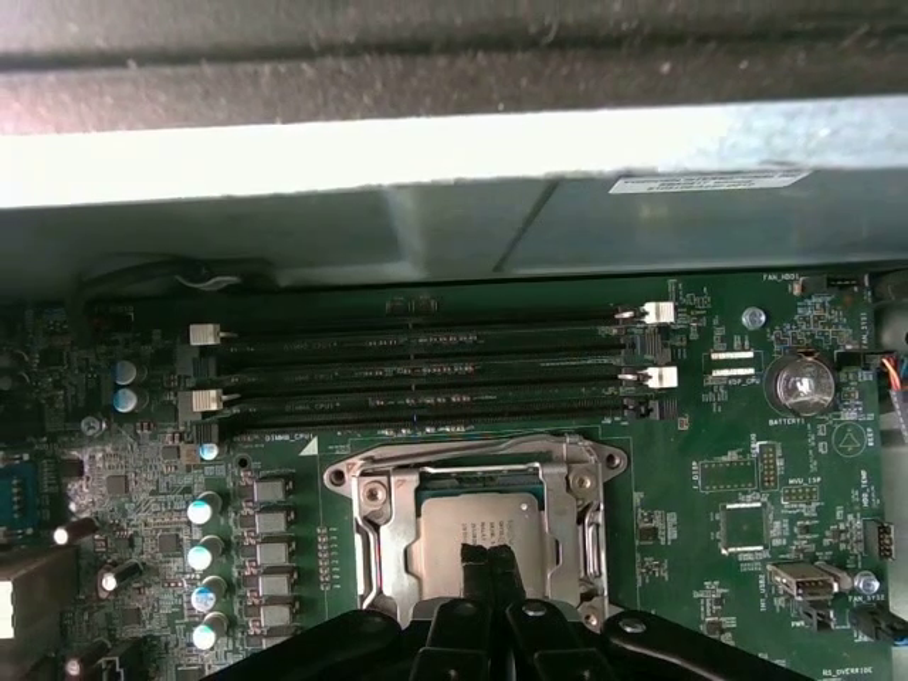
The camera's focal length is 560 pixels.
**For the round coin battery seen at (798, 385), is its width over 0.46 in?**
Yes.

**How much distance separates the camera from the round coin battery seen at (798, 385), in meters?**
The round coin battery seen at (798, 385) sits about 0.189 m away.

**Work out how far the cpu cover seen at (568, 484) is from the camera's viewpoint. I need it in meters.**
Roughly 0.186 m from the viewpoint.

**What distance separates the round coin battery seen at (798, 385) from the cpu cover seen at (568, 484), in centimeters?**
About 8.5 cm.

